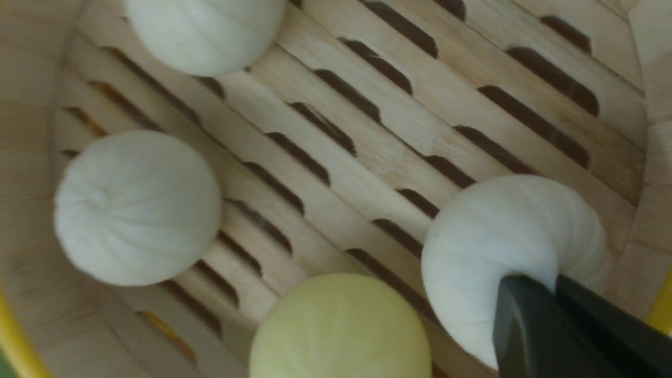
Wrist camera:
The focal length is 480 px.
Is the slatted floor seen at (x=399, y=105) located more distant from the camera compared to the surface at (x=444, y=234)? Yep.
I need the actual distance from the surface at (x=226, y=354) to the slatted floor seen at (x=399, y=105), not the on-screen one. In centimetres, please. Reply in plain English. Close to 10.9cm.
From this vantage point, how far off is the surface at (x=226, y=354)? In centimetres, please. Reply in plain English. I'd estimate 17.6cm.
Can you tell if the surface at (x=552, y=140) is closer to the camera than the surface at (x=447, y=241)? Nope.
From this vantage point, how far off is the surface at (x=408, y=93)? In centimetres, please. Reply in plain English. Looks like 15.9cm.
